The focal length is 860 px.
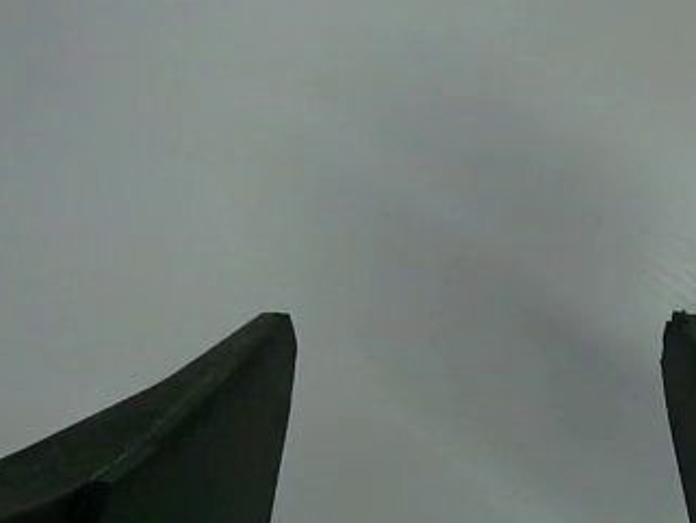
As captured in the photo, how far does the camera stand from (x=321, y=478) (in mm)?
426

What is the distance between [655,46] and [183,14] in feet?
0.837

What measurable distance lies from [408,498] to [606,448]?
0.316 feet

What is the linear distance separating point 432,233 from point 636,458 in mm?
139

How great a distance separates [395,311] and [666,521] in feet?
0.507

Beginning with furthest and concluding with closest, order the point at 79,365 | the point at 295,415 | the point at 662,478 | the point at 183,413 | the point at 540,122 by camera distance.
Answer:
the point at 79,365, the point at 295,415, the point at 540,122, the point at 662,478, the point at 183,413

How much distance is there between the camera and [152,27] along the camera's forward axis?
48.4 cm

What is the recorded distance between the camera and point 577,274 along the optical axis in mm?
376

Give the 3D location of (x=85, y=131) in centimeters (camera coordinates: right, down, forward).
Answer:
(-14.3, -7.3, 49.9)

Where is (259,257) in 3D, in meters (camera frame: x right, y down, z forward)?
(-0.044, -0.003, 0.447)

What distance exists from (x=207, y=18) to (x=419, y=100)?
134 mm

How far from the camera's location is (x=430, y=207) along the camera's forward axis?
409 mm

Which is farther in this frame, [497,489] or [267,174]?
[267,174]

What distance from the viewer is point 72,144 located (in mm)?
503

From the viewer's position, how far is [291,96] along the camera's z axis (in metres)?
0.444

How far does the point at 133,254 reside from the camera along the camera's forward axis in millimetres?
480

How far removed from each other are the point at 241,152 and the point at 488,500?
0.213 metres

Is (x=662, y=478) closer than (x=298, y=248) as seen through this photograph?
Yes

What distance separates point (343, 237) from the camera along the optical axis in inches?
16.83

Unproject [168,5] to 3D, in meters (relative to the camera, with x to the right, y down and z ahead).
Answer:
(-0.097, -0.141, 0.481)

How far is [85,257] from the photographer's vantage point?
493 mm

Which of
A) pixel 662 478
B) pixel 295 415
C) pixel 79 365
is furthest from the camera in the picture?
pixel 79 365
